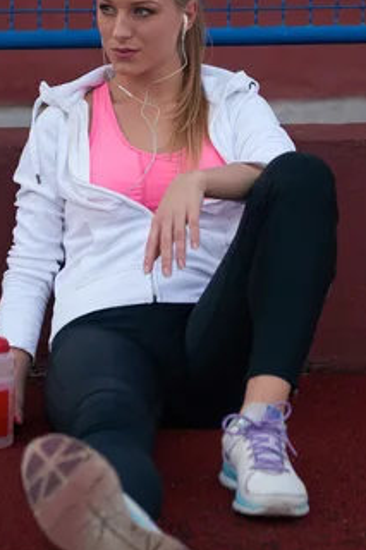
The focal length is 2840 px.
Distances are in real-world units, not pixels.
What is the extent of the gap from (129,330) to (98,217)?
14.8 inches

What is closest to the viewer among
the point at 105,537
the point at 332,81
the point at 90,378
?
the point at 105,537

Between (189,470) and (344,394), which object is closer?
(189,470)

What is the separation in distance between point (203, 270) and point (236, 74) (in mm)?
607

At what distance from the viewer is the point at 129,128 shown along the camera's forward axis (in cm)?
666

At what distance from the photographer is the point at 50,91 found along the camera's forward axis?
6.75 metres

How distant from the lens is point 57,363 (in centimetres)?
604

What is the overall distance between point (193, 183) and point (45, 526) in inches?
54.2

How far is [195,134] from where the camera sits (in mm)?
6517

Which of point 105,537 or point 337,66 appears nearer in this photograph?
point 105,537

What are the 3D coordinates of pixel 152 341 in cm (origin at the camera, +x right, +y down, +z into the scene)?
(-7, 14, 613)

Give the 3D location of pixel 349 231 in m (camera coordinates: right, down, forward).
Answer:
(0.45, -0.12, 7.73)

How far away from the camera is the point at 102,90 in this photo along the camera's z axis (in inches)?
270

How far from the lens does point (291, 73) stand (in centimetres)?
1323

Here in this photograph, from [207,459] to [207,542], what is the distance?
3.25 feet

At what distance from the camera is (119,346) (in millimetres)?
6031

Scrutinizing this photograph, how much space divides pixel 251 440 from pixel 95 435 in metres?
0.42

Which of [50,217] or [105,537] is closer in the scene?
[105,537]

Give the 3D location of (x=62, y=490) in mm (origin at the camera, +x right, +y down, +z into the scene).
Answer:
(-193, 345, 4566)

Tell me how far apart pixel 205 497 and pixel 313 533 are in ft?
1.46

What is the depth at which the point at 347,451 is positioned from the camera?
21.5 feet

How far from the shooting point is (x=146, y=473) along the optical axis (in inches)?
198

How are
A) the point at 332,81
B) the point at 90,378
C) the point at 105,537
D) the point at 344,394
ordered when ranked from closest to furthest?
the point at 105,537
the point at 90,378
the point at 344,394
the point at 332,81
